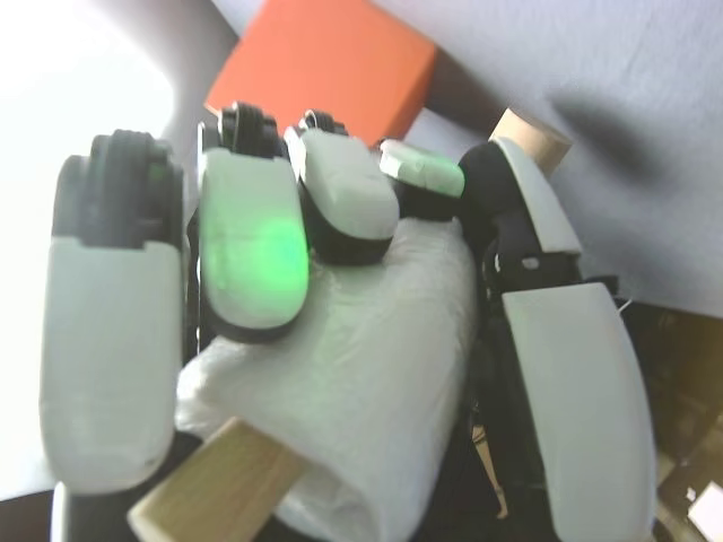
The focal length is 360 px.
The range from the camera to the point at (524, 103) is 204mm.
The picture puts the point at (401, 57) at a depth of 209mm.
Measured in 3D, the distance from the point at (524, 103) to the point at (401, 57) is 77mm.
